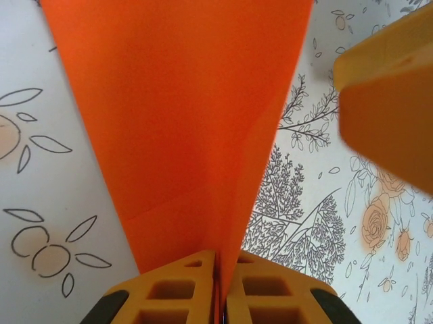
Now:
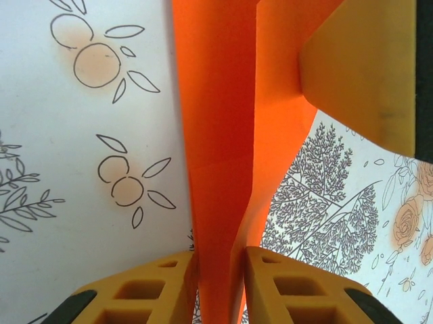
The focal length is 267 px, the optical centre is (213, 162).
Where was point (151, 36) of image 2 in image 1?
[51, 96]
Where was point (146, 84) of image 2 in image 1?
[54, 146]
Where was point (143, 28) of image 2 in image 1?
[40, 90]
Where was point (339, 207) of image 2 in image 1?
[299, 224]
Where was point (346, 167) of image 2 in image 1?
[298, 183]
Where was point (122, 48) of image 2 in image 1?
[18, 114]
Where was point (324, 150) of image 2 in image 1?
[271, 171]
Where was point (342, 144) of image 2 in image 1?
[290, 162]
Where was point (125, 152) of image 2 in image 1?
[41, 220]
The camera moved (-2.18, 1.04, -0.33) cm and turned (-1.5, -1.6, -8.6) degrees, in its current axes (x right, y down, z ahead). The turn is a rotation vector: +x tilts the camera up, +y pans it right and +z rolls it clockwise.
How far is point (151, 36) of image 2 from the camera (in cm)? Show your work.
Match in image 1: (51, 96)
Lens distortion: small
With the camera's turn undone = (51, 96) rotated by (1.5, 1.6, 8.6) degrees = (72, 67)
Shift in x = 72 - 151 = -79 px
Pixels from centre = 72 - 213 = -141 px
Depth = (focal length × move right - pixels from centre × move ahead) / shift = (267 × (-2.18) - (-141) × (-0.33)) / (-79) = (-582.06 - 46.53) / (-79) = -628.59 / (-79) = 8.0 cm
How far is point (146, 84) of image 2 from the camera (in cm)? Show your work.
Match in image 1: (54, 146)
Lens distortion: small
With the camera's turn undone = (54, 146) rotated by (1.5, 1.6, 8.6) degrees = (68, 117)
Shift in x = 68 - 146 = -78 px
Pixels from centre = 68 - 213 = -145 px
Depth = (focal length × move right - pixels from centre × move ahead) / shift = (267 × (-2.18) - (-145) × (-0.33)) / (-78) = (-582.06 - 47.85) / (-78) = -629.91 / (-78) = 8.1 cm
